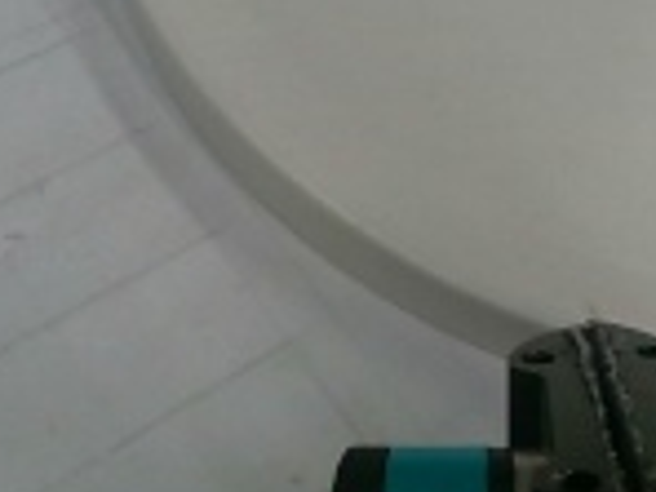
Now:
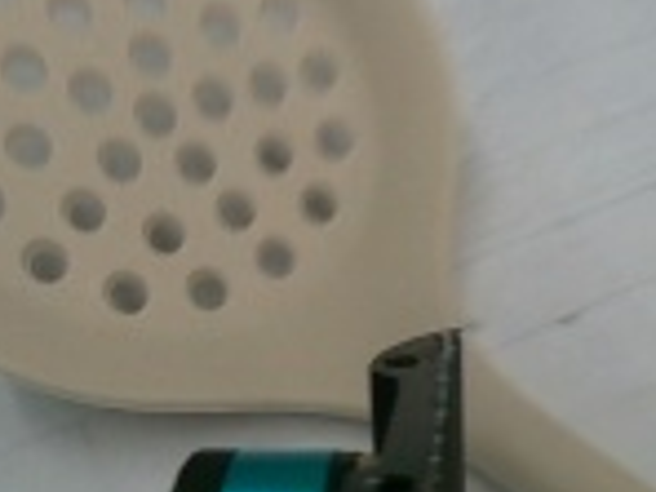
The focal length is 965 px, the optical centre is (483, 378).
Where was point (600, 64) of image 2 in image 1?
out of view
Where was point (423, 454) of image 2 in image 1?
on the gripper
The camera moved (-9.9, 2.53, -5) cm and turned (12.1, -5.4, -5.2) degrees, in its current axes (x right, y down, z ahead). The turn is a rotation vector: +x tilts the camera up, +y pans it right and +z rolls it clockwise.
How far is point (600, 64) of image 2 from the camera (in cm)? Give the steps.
Same point in image 1: out of view, so can't triangulate
Depth by eye ≈ 21.2 cm
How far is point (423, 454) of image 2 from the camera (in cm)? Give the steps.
Same point in image 1: it moves with the camera, so can't triangulate
Depth by eye ≈ 8.1 cm
